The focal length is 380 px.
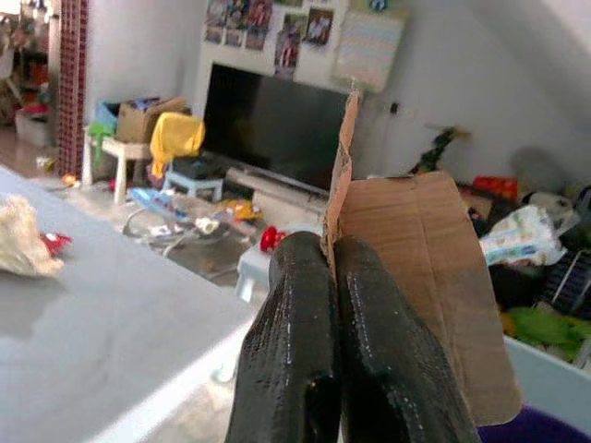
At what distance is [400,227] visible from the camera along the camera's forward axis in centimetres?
14.6

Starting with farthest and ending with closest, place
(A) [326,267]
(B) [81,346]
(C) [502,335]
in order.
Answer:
(B) [81,346] → (C) [502,335] → (A) [326,267]

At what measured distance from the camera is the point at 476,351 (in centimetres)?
11.9

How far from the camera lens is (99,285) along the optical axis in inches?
16.73

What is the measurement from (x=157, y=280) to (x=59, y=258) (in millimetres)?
121

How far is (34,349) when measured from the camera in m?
0.323

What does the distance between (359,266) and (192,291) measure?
0.412m

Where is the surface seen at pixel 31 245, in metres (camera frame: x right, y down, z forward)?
(-0.289, 0.025, 0.408)

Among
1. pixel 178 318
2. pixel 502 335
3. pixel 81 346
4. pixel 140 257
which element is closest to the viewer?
pixel 502 335

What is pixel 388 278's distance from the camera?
7.4cm

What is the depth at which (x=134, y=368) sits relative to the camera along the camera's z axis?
0.327 metres

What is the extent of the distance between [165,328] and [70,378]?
0.096 m

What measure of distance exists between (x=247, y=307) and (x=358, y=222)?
32.6 centimetres

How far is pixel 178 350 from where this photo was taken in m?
0.359

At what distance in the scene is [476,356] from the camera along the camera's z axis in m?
0.119

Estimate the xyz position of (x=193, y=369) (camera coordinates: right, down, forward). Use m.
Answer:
(-0.095, 0.135, 0.342)

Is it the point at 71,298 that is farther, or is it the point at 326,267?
the point at 71,298

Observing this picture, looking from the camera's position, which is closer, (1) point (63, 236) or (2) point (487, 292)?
(2) point (487, 292)

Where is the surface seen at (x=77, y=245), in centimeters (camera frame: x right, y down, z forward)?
(-29.1, 3.0, 49.4)

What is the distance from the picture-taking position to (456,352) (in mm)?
120

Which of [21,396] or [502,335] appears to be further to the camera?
[21,396]

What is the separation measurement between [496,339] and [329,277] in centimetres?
7.8

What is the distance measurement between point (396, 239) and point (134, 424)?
0.263m
